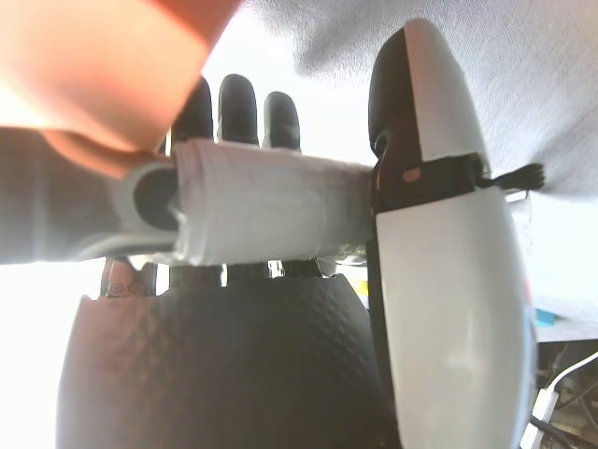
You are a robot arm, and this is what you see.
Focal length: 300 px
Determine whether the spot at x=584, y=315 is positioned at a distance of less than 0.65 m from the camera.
yes
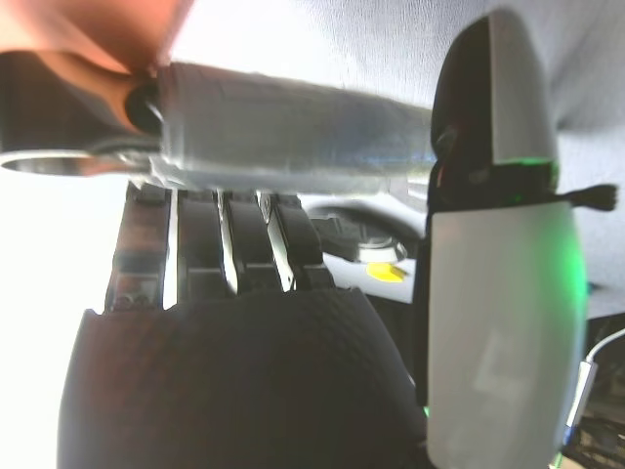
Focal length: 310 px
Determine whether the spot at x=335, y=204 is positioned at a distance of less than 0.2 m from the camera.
no
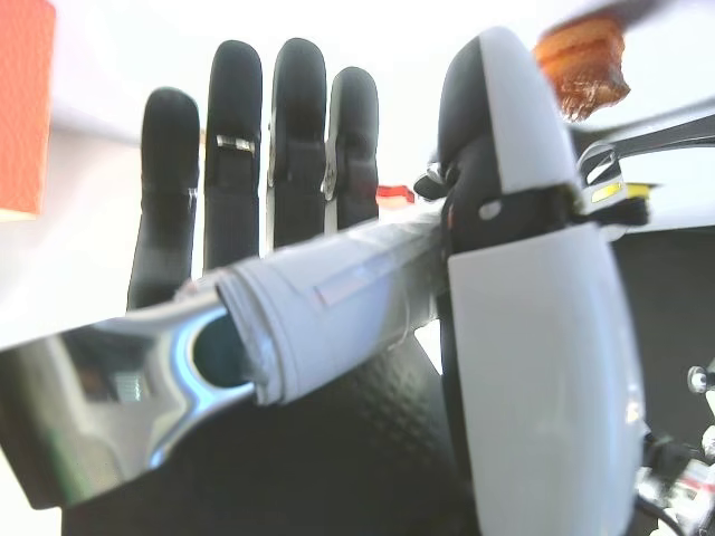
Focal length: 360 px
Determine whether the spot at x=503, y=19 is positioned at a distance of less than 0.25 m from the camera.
yes
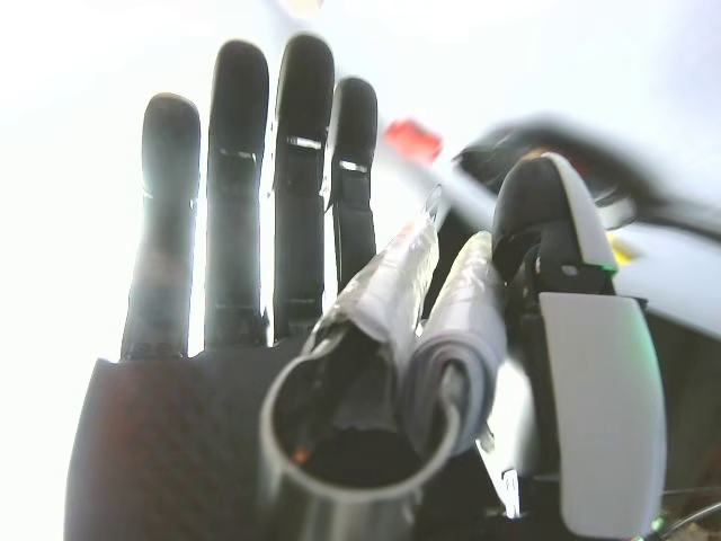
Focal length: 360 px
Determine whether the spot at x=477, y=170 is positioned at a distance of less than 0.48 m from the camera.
yes
